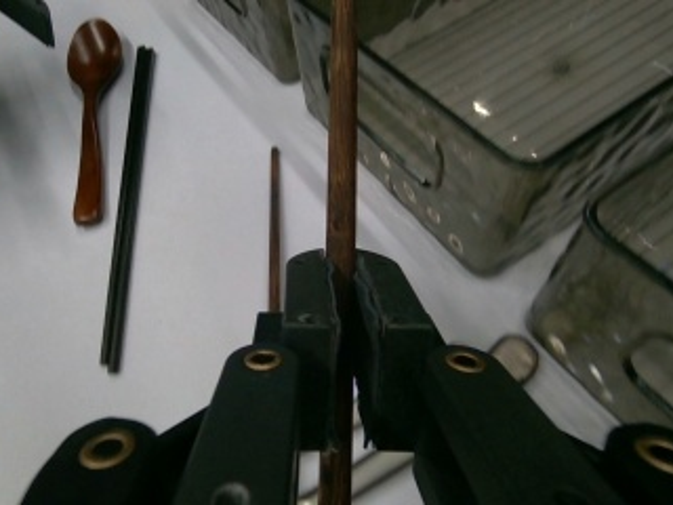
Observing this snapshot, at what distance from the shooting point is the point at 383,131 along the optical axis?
0.204 metres

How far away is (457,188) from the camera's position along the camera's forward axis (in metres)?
0.179

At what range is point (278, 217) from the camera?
236 mm

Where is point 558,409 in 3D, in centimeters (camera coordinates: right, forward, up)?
(8.3, 18.0, -5.9)

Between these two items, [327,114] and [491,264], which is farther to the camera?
[327,114]

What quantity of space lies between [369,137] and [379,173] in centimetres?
2.1

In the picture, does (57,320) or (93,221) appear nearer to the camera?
(57,320)

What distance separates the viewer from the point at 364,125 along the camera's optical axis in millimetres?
217

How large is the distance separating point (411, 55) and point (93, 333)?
24.4cm

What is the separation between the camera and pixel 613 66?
266 mm

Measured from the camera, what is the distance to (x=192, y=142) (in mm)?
273

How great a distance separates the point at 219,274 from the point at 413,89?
0.123 m

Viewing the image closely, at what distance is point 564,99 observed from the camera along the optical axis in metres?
0.257

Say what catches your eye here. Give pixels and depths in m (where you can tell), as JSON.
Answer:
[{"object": "wooden spoon", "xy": [93, 116], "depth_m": 0.284}, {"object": "brown chopstick", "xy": [341, 127]}]

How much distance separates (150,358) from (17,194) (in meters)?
0.156

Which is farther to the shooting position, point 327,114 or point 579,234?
point 327,114

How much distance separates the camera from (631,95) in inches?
9.95

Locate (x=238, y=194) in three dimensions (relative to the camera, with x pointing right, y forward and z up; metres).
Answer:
(-0.054, 0.248, 0.032)
